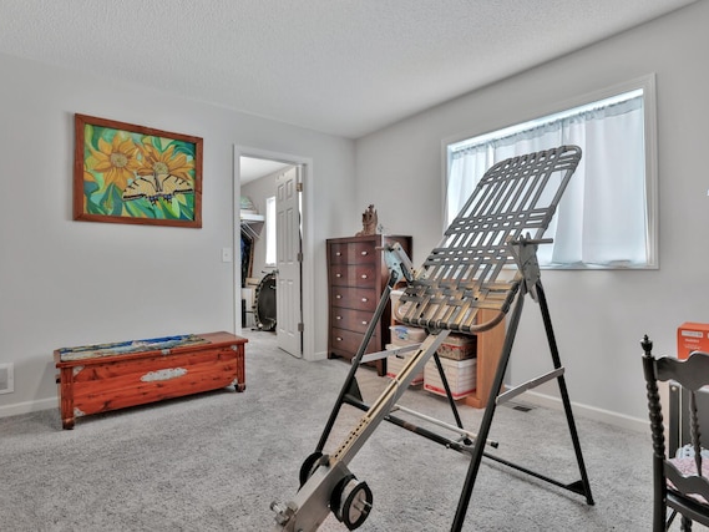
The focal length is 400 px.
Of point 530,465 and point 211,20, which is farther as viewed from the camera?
point 211,20

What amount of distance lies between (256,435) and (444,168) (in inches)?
106

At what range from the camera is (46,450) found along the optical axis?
2.30 meters

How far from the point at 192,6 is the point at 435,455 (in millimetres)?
2845

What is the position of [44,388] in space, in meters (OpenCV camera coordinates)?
(-2.25, 0.89, 2.98)

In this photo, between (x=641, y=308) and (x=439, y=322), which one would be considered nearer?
(x=439, y=322)

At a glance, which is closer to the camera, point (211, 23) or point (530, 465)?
point (530, 465)

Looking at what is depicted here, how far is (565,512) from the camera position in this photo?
1646mm

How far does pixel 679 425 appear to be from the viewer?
4.50ft

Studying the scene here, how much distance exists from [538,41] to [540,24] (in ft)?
0.71

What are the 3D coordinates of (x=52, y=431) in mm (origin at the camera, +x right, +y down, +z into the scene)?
(-1884, 1036, 2565)

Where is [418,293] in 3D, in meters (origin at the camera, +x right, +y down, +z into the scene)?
(0.27, 0.12, 1.73)

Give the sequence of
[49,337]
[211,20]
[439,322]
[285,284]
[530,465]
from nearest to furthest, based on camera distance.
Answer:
[439,322], [530,465], [211,20], [49,337], [285,284]

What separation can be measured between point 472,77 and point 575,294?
6.02 feet

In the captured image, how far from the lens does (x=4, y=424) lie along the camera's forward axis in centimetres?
270

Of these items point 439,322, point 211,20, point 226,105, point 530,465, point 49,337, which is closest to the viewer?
point 439,322

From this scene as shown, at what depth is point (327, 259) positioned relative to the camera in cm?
455

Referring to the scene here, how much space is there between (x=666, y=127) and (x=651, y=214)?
513mm

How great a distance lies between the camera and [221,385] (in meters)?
3.22

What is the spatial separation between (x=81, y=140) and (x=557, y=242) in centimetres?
364

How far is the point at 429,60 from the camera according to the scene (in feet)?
9.52

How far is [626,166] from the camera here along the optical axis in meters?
2.54

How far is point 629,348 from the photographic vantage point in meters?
2.51
